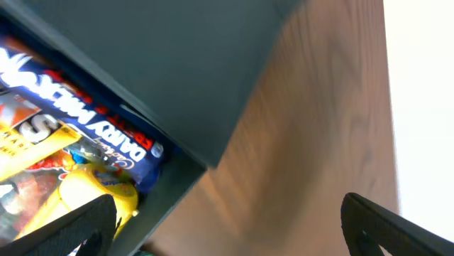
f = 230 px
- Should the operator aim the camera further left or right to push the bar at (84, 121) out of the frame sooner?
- right
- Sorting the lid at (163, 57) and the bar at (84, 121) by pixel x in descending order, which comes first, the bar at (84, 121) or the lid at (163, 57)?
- the lid
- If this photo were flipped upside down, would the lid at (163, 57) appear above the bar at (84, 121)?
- no
